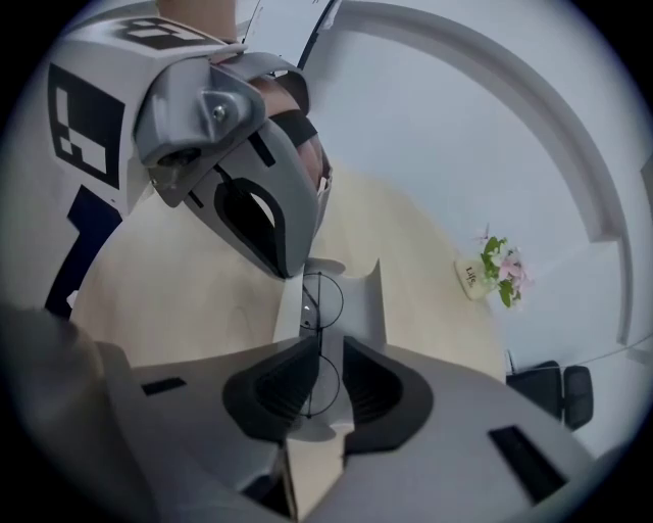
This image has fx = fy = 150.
- Check whether the distance from the camera to the point at <419, 210> exceeds 90 centimeters. Yes or no?
= No
- the point at <362, 267> further from lens than the point at <216, 342>
Yes or no?
= Yes
- Estimate the distance that separates the point at <417, 182> and the point at <216, 342>. (Unit: cm) Leave out the unit.
= 72.8
- Okay, the point at <360, 229> versus the point at <278, 180>: which one's closer to the camera?
= point at <278, 180>
- Estimate the camera's range to the point at <417, 182>. (Unit: cm) Leave out the unit.
= 52.8
- If you stretched a string from the point at <353, 321> straight to the point at <419, 210>, how long would it be in cm? Leave out the unit.
= 42.3
- distance from the point at <278, 180> to the point at <360, 229> in cm? Leave out the unit.
= 18.2
- depth from camera for the point at <353, 321>
(Unit: cm) Leave out the unit.
= 15.8
